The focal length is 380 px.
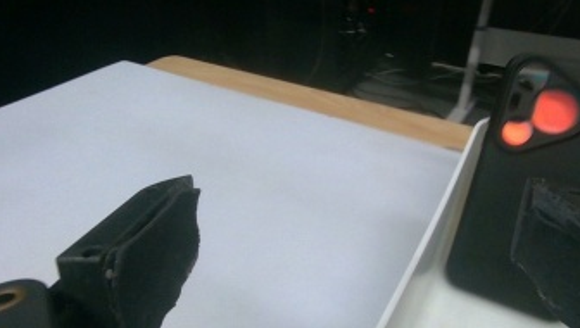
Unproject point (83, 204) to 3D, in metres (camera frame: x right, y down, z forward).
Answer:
(-0.189, 0.038, 0.357)

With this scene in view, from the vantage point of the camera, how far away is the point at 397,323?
0.168m

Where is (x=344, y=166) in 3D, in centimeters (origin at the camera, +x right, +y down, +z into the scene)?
(5.6, 0.3, 38.1)

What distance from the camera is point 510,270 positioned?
9.33 inches

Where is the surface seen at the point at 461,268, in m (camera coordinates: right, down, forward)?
(0.120, 0.073, 0.252)

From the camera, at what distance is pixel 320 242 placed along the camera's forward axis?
0.986 feet

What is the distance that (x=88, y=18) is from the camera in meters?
1.203

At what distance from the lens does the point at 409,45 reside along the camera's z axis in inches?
70.93

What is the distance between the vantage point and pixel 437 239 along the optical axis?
21.5 cm

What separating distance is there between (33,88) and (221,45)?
74.6 centimetres

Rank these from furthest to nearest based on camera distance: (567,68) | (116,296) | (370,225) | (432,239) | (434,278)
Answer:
(370,225) → (434,278) → (567,68) → (432,239) → (116,296)

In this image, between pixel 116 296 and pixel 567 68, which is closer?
pixel 116 296

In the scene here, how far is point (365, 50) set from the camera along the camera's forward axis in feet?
6.343

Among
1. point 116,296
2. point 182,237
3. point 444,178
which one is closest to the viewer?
point 116,296

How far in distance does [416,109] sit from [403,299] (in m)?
1.702

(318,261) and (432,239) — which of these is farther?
(318,261)

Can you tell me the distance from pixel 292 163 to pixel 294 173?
0.059 ft

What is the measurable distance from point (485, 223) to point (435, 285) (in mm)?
56

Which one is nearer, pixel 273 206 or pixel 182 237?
pixel 182 237

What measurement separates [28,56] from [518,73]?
1218mm

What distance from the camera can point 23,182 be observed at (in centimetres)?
39.0

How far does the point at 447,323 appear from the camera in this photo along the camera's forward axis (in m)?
0.234

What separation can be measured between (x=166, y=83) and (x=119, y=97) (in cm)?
6.7
